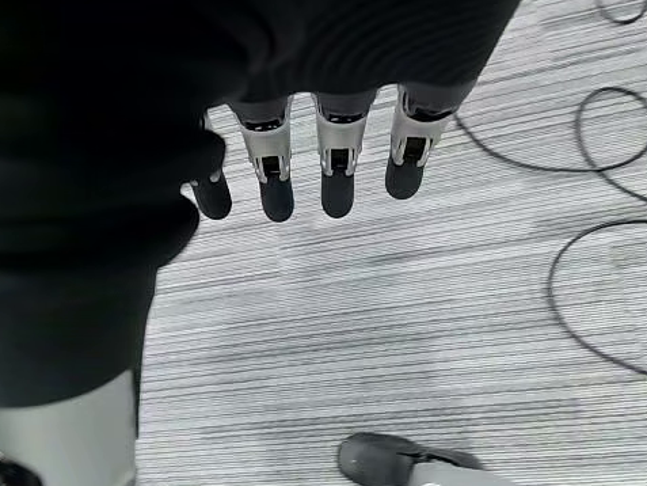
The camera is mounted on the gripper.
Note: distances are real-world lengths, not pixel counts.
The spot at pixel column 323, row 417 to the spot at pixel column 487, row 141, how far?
19 inches or so.
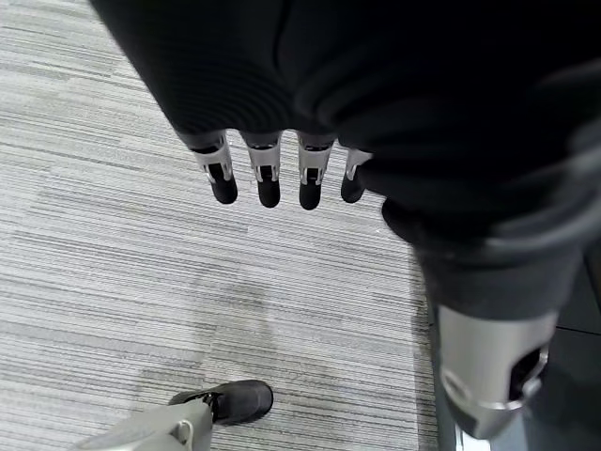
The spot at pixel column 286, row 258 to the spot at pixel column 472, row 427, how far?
23 inches or so.
